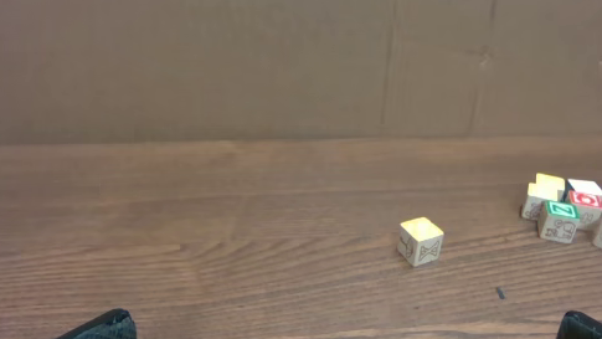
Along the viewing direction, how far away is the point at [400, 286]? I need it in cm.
33.3 centimeters

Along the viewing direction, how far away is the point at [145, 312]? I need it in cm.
32.1 centimeters

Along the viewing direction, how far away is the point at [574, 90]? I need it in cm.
60.6 centimeters

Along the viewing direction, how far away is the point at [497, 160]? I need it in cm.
54.6 centimeters

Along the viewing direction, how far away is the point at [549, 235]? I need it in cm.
38.0 centimeters

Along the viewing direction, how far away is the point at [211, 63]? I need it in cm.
56.8 centimeters

